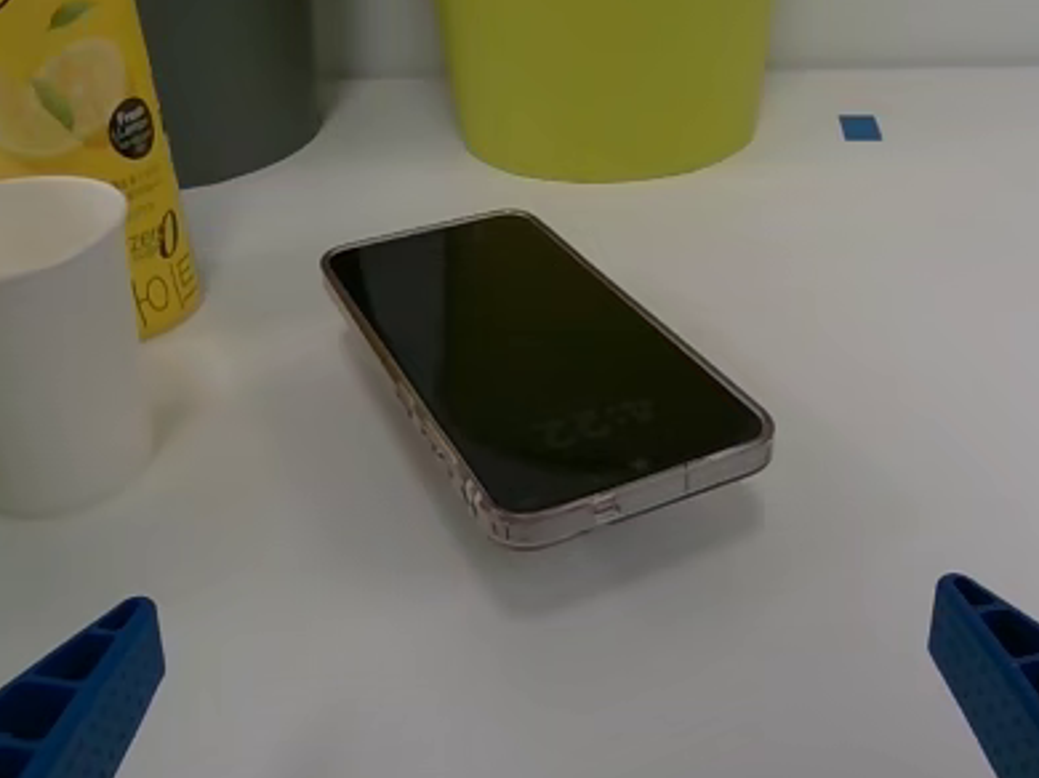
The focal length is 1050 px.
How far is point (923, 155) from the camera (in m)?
0.514
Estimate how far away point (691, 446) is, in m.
0.258
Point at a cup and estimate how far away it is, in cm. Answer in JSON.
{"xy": [25, 331], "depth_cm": 26.8}
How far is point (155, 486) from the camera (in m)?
0.315
